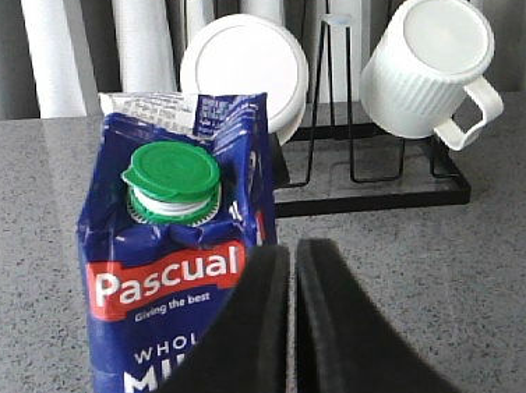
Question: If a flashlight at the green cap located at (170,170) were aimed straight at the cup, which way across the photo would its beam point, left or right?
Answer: right

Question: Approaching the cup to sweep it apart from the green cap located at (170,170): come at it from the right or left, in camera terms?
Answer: left

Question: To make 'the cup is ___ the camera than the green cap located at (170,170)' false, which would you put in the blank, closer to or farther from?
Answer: closer to

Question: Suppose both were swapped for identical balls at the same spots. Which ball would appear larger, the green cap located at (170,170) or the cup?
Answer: the green cap

